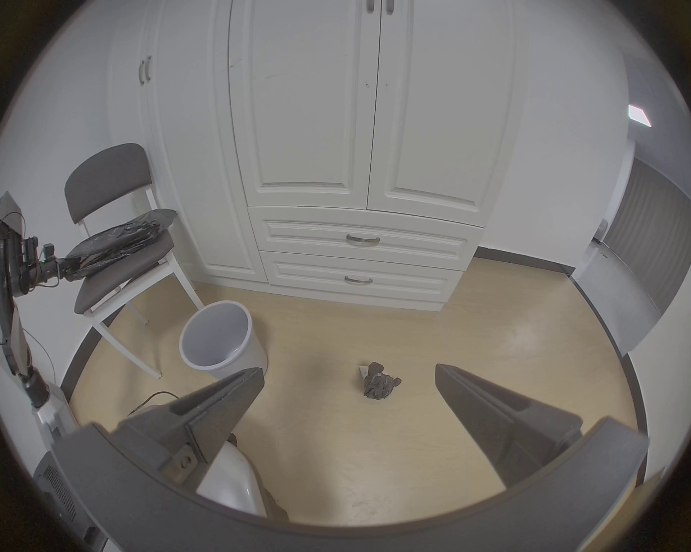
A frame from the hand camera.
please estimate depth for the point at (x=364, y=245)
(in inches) About 24 inches.
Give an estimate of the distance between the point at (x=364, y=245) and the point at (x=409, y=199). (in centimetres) roughly 21 centimetres
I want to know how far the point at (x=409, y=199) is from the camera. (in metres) About 0.50 metres from the camera.
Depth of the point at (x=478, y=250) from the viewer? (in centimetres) 115 centimetres.
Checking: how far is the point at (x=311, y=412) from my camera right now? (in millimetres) It's 502 millimetres away.
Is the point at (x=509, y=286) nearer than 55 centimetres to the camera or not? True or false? False
